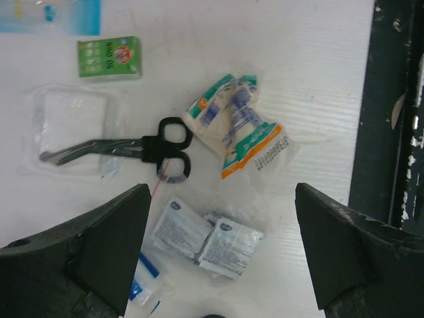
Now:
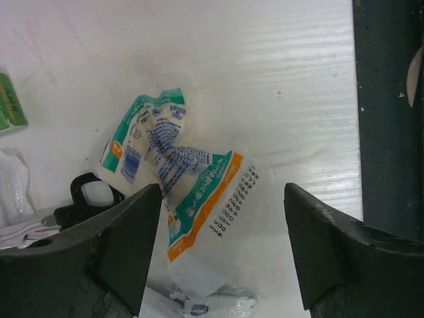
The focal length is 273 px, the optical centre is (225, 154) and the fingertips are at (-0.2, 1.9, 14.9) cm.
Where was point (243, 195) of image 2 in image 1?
[277, 151]
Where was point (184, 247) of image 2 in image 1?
[236, 168]
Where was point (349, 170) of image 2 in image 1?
[346, 160]
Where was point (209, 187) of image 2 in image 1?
[260, 137]
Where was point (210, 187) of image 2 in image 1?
[260, 137]
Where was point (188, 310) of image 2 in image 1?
[218, 225]
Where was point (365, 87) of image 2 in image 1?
[365, 110]
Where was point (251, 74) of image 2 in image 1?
[298, 81]
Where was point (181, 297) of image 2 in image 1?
[213, 219]
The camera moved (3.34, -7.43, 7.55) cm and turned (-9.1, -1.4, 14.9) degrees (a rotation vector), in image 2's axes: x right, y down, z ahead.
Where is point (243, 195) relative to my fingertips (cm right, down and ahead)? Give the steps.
In image 1: (277, 151)
Lens distortion: small
With the camera's turn undone = (277, 151) rotated by (9.1, 1.4, -14.9) degrees = (277, 93)
Disparity in y = 93 - 195 = -102 px
Pixels from centre = 93 - 154 = -61 px
Depth = (focal length × move down - pixels from centre × move ahead) / disparity = (273 × (-7.43) - (-61) × 7.55) / (-102) = (-2028.39 - (-460.55)) / (-102) = -1567.84 / (-102) = 15.4 cm
Right of the camera = (x - centre x) × depth / focal length = (243 - 225) × 15.4 / 273 = 1.0 cm
Down from the camera = (y - centre y) × depth / focal length = (195 - 154) × 15.4 / 273 = 2.3 cm
Offset = (right, down, depth) - fingertips = (1.0, 2.3, 15.4) - (-0.2, 1.9, 14.9) = (1.2, 0.4, 0.5) cm
If I closed now, would that point be between the fingertips? yes
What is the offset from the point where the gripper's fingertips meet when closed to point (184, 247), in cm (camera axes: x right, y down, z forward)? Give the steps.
In image 1: (236, 168)
Lens distortion: small
With the camera's turn undone = (236, 168) rotated by (9.1, 1.4, -14.9) degrees = (240, 121)
Disparity in y = 121 - 247 = -126 px
Pixels from centre = 121 - 154 = -33 px
Depth = (focal length × move down - pixels from centre × move ahead) / disparity = (273 × (-7.43) - (-33) × 7.55) / (-126) = (-2028.39 - (-249.15)) / (-126) = -1779.24 / (-126) = 14.1 cm
Right of the camera = (x - centre x) × depth / focal length = (184 - 225) × 14.1 / 273 = -2.1 cm
Down from the camera = (y - centre y) × depth / focal length = (247 - 154) × 14.1 / 273 = 4.8 cm
Offset = (right, down, depth) - fingertips = (-2.1, 4.8, 14.1) - (-0.2, 1.9, 14.9) = (-1.9, 2.9, -0.8) cm
If I closed now, would that point be between the fingertips? maybe
